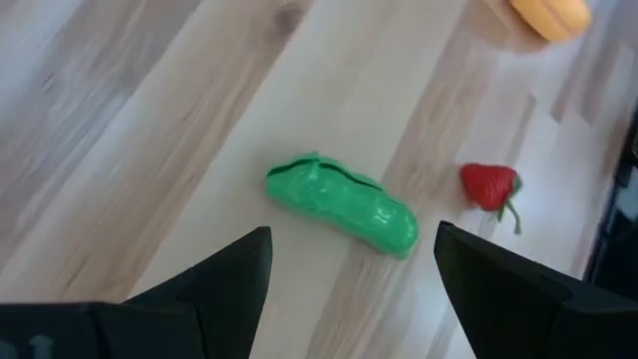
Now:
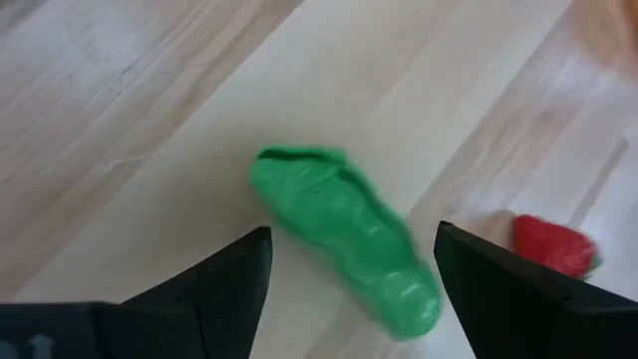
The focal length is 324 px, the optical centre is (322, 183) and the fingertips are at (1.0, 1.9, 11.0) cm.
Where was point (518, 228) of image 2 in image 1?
[465, 175]
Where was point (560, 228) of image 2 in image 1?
[495, 168]
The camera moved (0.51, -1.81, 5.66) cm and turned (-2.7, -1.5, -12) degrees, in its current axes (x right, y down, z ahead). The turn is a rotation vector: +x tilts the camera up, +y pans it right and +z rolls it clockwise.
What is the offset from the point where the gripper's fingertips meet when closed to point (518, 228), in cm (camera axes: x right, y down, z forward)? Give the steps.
In image 1: (465, 175)
Lens distortion: small
Without the rotation = (465, 175) rotated by (2.7, 1.5, 12) degrees = (475, 191)
Disparity in x = 475 - 518 = -43 px
Pixels from centre = 475 - 322 = 153 px
Depth = (focal length · move right - pixels from centre · move ahead) / disparity = (324 · 0.51 - 153 · 5.66) / (-43) = (165.24 - 865.98) / (-43) = -700.74 / (-43) = 16.3 cm
Right of the camera = (x - centre x) · depth / focal length = (518 - 322) · 16.3 / 324 = 9.9 cm
Down from the camera = (y - centre y) · depth / focal length = (228 - 183) · 16.3 / 324 = 2.3 cm
Offset = (right, down, depth) - fingertips = (9.9, 2.3, 16.3) - (1.0, 1.9, 11.0) = (8.9, 0.4, 5.3) cm
Would the fingertips close on that exact spot? no
